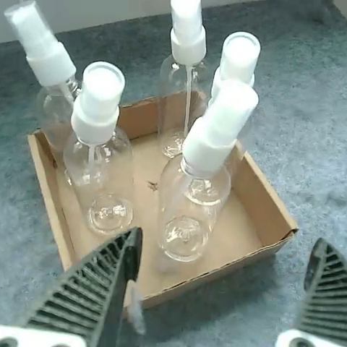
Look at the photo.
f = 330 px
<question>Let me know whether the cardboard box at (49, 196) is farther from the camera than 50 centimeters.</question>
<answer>no</answer>
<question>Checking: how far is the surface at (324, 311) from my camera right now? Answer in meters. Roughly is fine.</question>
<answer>Roughly 0.08 meters.</answer>
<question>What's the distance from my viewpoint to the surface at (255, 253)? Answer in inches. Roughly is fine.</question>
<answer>The depth is 9 inches.</answer>
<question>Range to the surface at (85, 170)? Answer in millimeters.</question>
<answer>I'd say 187 millimeters.</answer>
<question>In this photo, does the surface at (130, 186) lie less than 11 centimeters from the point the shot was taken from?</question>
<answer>no</answer>
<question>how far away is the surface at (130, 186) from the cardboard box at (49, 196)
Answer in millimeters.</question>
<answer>They're about 55 millimeters apart.</answer>
